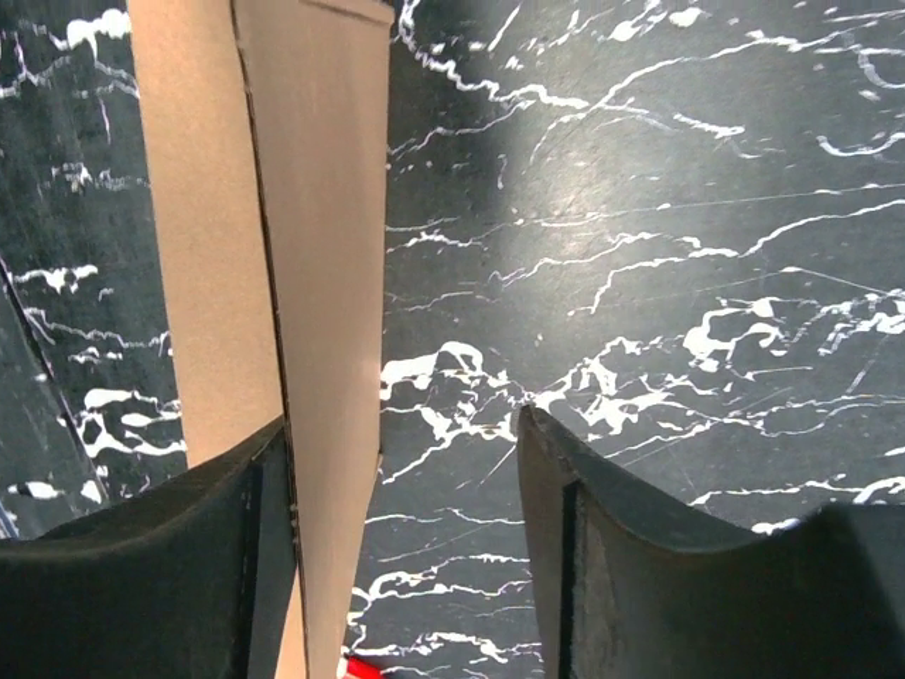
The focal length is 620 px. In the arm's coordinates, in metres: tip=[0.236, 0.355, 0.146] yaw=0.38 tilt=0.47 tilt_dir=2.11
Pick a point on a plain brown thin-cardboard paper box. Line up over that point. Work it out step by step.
Plain brown thin-cardboard paper box: pixel (235, 396)
Where the gripper would land: (447, 267)
Gap right in the picture ≈ -0.041 m
Gap up in the picture ≈ 0.007 m (measured in the arm's xy plane; from this camera angle, the point appears below the landing spot)
Picture right, in the arm's axes = (cos(yaw), sin(yaw)) = (cos(0.38), sin(0.38)) = (0.929, 0.371)
Picture up, in the arm's axes = (-sin(yaw), cos(yaw)) = (-0.371, 0.929)
Move = gap right × picture right + gap up × picture up = -0.041 × (0.929, 0.371) + 0.007 × (-0.371, 0.929) = (-0.041, -0.009) m
Goal = tip + move = (0.236, 0.355) + (-0.041, -0.009) = (0.195, 0.346) m
Length of the move = √((-0.041)² + (-0.009)²) = 0.042 m
Lined up before the move (within 0.02 m)? 0.042 ≥ 0.02, so no
